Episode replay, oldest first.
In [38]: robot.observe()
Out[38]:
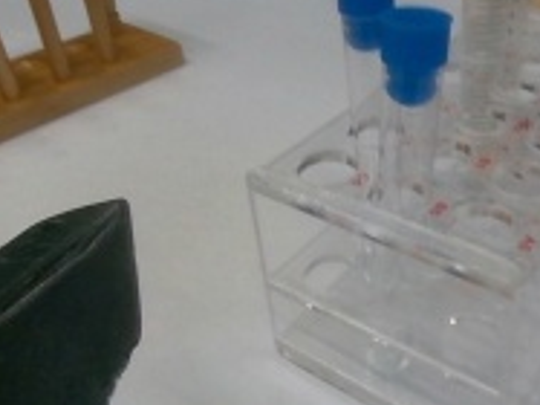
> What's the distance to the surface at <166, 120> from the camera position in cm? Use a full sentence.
Measured from the camera, the surface at <166, 120> is 36 cm away.
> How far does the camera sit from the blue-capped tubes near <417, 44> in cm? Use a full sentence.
Measured from the camera, the blue-capped tubes near <417, 44> are 13 cm away.
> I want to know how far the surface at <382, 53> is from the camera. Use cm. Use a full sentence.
The estimated depth of the surface at <382, 53> from the camera is 14 cm.
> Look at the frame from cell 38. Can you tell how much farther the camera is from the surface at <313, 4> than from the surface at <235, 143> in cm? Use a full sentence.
The front-to-back separation from the surface at <235, 143> back to the surface at <313, 4> is 16 cm.
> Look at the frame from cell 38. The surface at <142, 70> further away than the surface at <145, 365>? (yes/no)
Yes.
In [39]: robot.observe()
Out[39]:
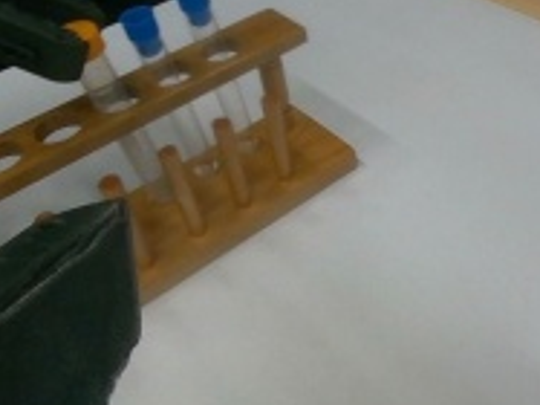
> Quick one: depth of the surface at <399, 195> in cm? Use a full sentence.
Measured from the camera, the surface at <399, 195> is 36 cm away.
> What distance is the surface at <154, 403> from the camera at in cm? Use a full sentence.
In this image, the depth of the surface at <154, 403> is roughly 30 cm.
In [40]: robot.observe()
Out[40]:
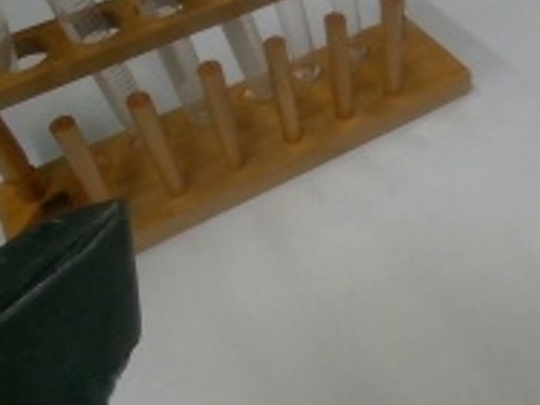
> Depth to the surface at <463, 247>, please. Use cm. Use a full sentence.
The scene depth at the surface at <463, 247> is 27 cm.
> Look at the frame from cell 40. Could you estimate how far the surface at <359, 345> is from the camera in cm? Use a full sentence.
The photo places the surface at <359, 345> at a depth of 25 cm.
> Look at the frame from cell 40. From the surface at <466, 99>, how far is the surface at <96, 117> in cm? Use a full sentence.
The actual distance between the surface at <466, 99> and the surface at <96, 117> is close to 21 cm.
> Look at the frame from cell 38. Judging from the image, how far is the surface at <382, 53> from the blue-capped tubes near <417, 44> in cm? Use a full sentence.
Between the surface at <382, 53> and the blue-capped tubes near <417, 44>, the distance is 1 cm.
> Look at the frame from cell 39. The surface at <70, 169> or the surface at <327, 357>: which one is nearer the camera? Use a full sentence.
Between the surface at <70, 169> and the surface at <327, 357>, the one closer to the camera is the surface at <327, 357>.
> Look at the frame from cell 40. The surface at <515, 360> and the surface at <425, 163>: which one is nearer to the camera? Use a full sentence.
Comparing how far the surface at <515, 360> and the surface at <425, 163> are from the camera, the nearer is the surface at <515, 360>.
